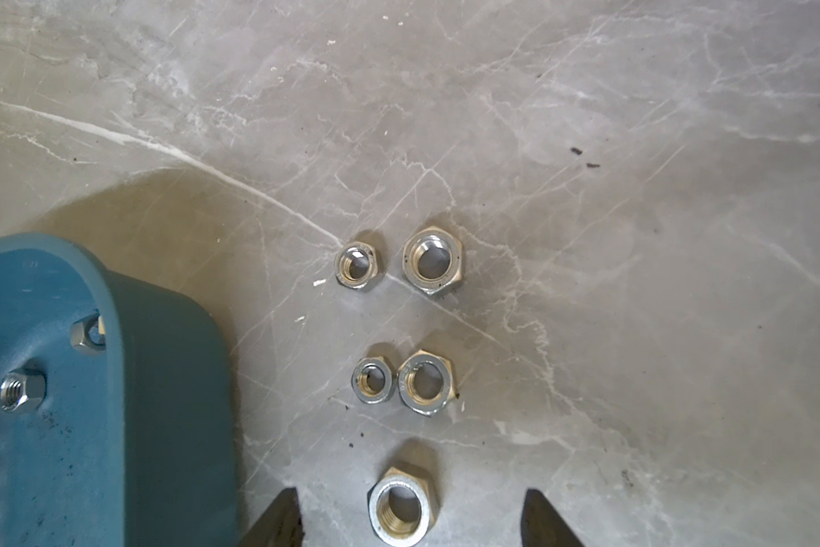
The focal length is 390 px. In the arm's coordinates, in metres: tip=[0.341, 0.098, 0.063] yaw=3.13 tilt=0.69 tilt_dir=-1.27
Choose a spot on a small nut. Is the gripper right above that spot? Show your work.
Small nut: pixel (424, 405)
Going straight down, the gripper lands at: (442, 458)
Gap right in the image ≈ -0.005 m
Gap up in the image ≈ 0.019 m
Image right, in the arm's axes = (cos(yaw), sin(yaw)) = (cos(3.13), sin(3.13)) = (-1.000, 0.012)
Image up, in the arm's axes = (-sin(yaw), cos(yaw)) = (-0.012, -1.000)
Move = gap right × image right + gap up × image up = -0.005 × (-1.000, 0.012) + 0.019 × (-0.012, -1.000) = (0.005, -0.019) m
Goal = tip + move = (0.341, 0.098) + (0.005, -0.019) = (0.346, 0.079) m
Distance to move = √(0.005² + (-0.019)²) = 0.01965 m
Lined up (within 0.02 m)? 0.01965 < 0.02, so yes
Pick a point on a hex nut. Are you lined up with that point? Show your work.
Hex nut: pixel (367, 391)
Going straight down, the gripper lands at: (442, 458)
Gap right in the image ≈ -0.030 m
Gap up in the image ≈ 0.023 m
Image right, in the arm's axes = (cos(yaw), sin(yaw)) = (cos(3.13), sin(3.13)) = (-1.000, 0.012)
Image up, in the arm's axes = (-sin(yaw), cos(yaw)) = (-0.012, -1.000)
Move = gap right × image right + gap up × image up = -0.030 × (-1.000, 0.012) + 0.023 × (-0.012, -1.000) = (0.030, -0.023) m
Goal = tip + move = (0.341, 0.098) + (0.030, -0.023) = (0.371, 0.075) m
Distance to move = √(0.030² + (-0.023)²) = 0.038 m
Lined up (within 0.02 m)? 0.038 ≥ 0.02, so no
